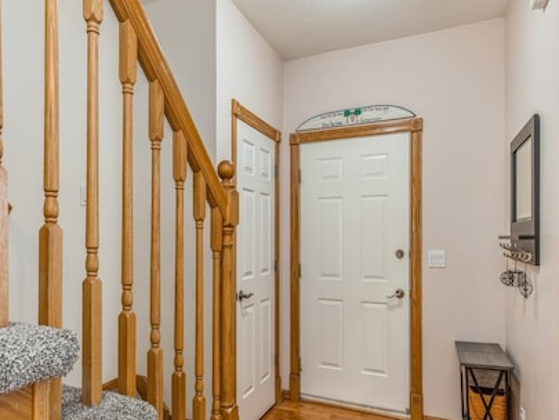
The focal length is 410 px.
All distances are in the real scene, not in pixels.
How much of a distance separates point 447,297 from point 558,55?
1760 mm

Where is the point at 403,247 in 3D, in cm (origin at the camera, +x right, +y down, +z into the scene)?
(88, 28, 308)

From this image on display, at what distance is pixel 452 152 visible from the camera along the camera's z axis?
9.86ft

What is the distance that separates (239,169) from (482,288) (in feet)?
5.96

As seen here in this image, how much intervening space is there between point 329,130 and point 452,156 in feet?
2.90

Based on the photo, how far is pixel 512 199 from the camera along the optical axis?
2.54 meters

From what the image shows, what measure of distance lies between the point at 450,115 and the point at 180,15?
1937 mm

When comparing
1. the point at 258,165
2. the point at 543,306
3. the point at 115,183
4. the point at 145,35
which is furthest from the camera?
the point at 258,165

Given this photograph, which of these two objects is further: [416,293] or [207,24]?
[416,293]

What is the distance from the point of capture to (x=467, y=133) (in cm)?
298

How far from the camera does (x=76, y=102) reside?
7.00 ft

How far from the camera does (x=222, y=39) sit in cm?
246

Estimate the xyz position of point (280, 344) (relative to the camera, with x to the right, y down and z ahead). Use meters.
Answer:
(0.00, 1.08, 3.28)

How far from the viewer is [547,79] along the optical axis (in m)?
1.83

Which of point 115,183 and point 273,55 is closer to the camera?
point 115,183

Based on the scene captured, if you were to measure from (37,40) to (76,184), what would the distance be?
2.38 feet

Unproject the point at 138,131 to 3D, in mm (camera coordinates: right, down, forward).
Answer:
(-858, -472, 2417)

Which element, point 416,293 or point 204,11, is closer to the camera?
point 204,11

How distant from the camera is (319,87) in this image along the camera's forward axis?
334 cm

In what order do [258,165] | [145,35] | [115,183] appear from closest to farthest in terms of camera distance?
[145,35]
[115,183]
[258,165]

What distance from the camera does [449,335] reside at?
2.96 meters

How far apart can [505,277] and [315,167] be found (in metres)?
1.50

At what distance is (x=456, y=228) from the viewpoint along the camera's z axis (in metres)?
2.97
